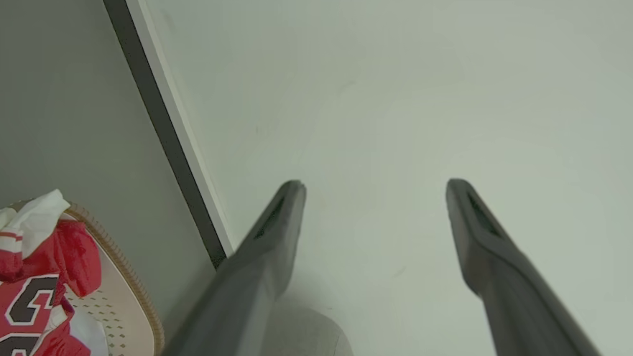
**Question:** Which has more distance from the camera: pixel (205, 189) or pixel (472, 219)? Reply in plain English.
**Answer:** Looks like pixel (205, 189).

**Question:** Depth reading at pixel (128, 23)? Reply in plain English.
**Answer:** 0.598 metres from the camera.

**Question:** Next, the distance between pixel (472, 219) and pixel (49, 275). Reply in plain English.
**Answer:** 0.365 metres or so.

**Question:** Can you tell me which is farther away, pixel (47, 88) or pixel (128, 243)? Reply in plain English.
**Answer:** Pixel (128, 243).

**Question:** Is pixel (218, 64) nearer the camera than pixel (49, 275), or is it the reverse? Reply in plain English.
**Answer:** Pixel (49, 275) is closer.

